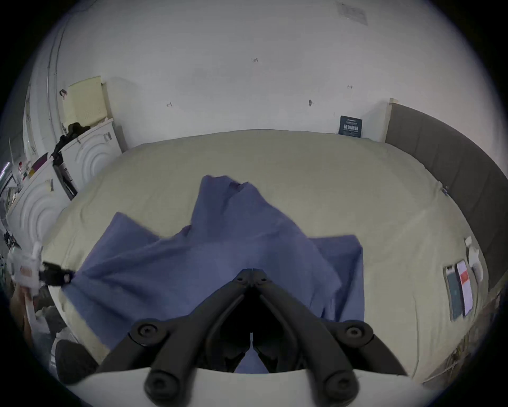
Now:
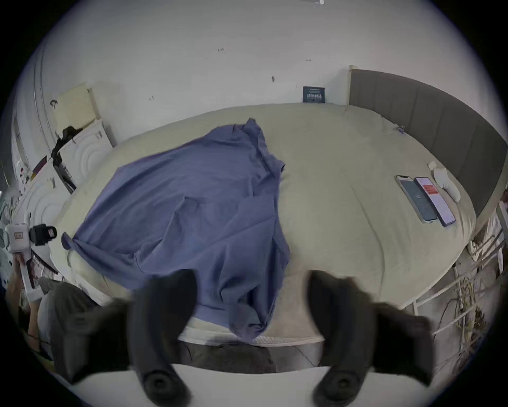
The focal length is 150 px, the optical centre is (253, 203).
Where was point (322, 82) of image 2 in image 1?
[360, 113]
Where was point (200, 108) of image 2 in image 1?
[224, 125]
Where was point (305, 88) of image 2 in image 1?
[342, 118]
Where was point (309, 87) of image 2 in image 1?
[347, 117]
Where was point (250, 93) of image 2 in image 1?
[282, 115]
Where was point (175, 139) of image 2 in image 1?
[193, 170]
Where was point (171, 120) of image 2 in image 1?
[189, 133]
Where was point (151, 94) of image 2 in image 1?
[169, 99]
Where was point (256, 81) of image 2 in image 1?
[291, 102]
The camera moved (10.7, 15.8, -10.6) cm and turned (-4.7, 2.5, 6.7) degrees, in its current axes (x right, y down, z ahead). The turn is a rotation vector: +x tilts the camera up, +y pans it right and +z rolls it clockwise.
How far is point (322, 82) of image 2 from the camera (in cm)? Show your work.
Match in image 1: (360, 113)
Lens distortion: too large to triangulate
Depth by eye ≈ 82.2 cm
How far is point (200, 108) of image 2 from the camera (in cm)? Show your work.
Match in image 1: (224, 125)
Lens distortion: too large to triangulate
Depth by eye ≈ 98.2 cm
